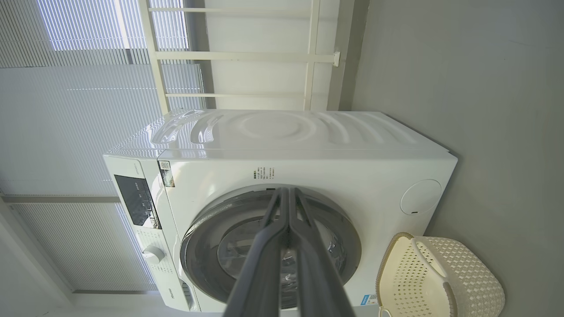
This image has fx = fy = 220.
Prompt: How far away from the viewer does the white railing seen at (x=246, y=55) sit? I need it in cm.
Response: It's roughly 101.5 centimetres from the lens.

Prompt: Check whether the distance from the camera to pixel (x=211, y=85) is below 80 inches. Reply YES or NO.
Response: YES

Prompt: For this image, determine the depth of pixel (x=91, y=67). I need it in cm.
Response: It's 110.1 centimetres away.

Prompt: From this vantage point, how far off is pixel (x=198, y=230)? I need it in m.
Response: Close to 0.473 metres.

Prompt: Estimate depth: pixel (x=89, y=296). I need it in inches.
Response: Pixel (x=89, y=296) sits about 74.9 inches away.

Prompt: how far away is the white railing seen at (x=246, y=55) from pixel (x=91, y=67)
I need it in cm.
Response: 85.0 centimetres

